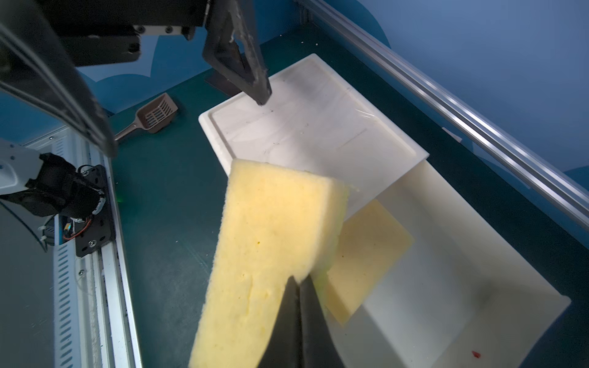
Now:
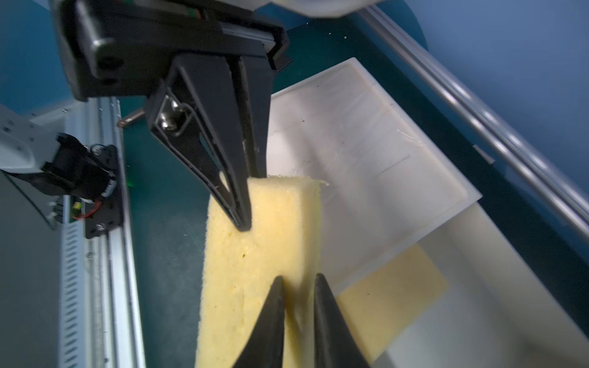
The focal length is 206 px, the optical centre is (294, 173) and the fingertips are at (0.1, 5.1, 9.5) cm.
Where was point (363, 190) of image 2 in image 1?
[327, 162]
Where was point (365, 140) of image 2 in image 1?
[327, 120]
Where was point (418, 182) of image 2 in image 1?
[374, 150]
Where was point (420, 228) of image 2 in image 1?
[377, 187]
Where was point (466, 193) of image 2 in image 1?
[415, 153]
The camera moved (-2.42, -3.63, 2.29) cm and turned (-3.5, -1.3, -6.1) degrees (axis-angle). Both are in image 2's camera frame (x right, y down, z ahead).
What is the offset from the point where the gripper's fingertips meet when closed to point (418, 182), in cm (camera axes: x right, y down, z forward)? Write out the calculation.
Match in image 1: (374, 150)
Lens distortion: small
Without the rotation = (374, 150) rotated by (3.5, 1.3, 6.1) degrees = (383, 146)
Disparity in y = 146 - 182 = -36 px
Pixels from centre = 146 - 173 = -27 px
Depth = (focal length * move down - pixels from centre * move ahead) / disparity = (206 * (-3.63) - (-27) * 2.29) / (-36) = (-747.78 - (-61.83)) / (-36) = -685.95 / (-36) = 19.1 cm
Right of the camera = (x - centre x) * depth / focal length = (418 - 294) * 19.1 / 206 = 11.5 cm
Down from the camera = (y - centre y) * depth / focal length = (182 - 173) * 19.1 / 206 = 0.8 cm
From the fingertips = (right, down, depth) - fingertips = (11.5, 0.8, 19.1) - (0.1, 5.1, 9.5) = (11.4, -4.3, 9.6) cm
Between the fingers? no
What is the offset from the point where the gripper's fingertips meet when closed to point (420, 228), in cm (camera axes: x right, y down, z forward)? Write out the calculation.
Match in image 1: (377, 187)
Lens distortion: small
Without the rotation = (377, 187) rotated by (3.5, 1.3, 6.1) degrees = (381, 184)
Disparity in y = 184 - 228 = -44 px
Pixels from centre = 184 - 173 = 11 px
Depth = (focal length * move down - pixels from centre * move ahead) / disparity = (206 * (-3.63) - 11 * 2.29) / (-44) = (-747.78 - 25.19) / (-44) = -772.97 / (-44) = 17.6 cm
Right of the camera: about 10.8 cm
Down from the camera: about 4.4 cm
From the fingertips = (right, down, depth) - fingertips = (10.8, 4.4, 17.6) - (0.1, 5.1, 9.5) = (10.7, -0.7, 8.1) cm
Between the fingers? no
